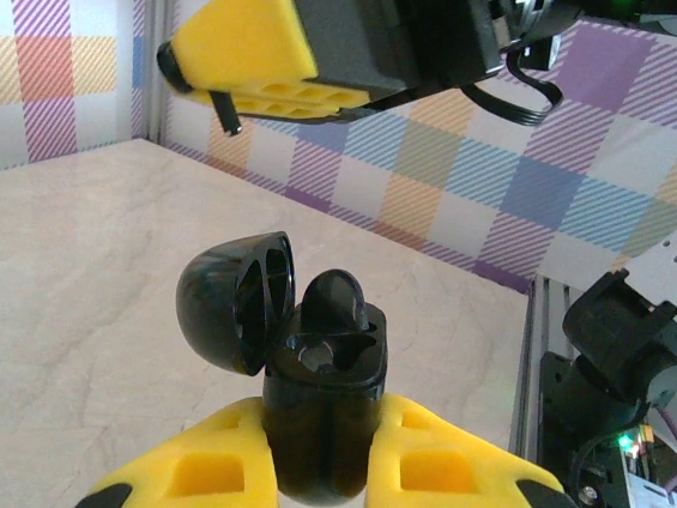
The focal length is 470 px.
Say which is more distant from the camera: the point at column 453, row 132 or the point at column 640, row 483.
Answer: point at column 453, row 132
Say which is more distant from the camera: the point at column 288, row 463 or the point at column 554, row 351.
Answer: point at column 554, row 351
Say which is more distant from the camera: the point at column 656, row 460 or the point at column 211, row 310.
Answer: point at column 656, row 460
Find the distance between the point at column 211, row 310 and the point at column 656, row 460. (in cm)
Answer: 52.4
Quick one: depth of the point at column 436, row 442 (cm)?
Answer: 7.1
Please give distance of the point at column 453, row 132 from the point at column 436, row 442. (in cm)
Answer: 69.0
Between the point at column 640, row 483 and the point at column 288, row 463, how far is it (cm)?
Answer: 46.9
